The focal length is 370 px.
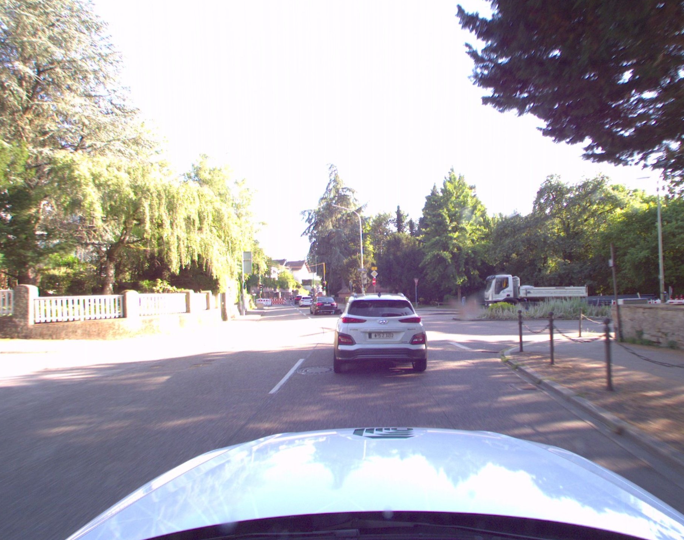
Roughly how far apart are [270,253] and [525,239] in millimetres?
25260

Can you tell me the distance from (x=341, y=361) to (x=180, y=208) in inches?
415

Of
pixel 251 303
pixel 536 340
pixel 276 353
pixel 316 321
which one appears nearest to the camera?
pixel 276 353

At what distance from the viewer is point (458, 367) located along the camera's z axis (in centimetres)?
717

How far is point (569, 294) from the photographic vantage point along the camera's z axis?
22.3 m

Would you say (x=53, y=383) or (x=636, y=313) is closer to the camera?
(x=53, y=383)

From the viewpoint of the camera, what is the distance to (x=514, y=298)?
910 inches

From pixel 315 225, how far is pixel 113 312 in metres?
55.6

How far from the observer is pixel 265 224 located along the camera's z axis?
132ft

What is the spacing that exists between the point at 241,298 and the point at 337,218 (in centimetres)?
3813

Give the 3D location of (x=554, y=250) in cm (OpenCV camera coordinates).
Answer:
(2089, -190, 3396)

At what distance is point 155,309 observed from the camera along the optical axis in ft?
50.1

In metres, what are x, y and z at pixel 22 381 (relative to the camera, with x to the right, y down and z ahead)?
(-5.70, 2.01, 7.14)

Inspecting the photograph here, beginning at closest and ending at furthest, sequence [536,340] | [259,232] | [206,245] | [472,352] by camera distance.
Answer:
[472,352]
[536,340]
[206,245]
[259,232]

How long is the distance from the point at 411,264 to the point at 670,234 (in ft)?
74.3

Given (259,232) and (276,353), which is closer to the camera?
(276,353)

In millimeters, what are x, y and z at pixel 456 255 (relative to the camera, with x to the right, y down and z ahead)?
(12353, -1548, 38128)

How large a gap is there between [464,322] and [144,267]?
705 inches

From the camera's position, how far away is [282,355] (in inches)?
358

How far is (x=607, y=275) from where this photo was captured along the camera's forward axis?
29920mm

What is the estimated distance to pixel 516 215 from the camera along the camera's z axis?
34673mm

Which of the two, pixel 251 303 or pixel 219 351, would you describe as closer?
pixel 219 351

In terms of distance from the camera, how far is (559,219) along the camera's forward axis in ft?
114
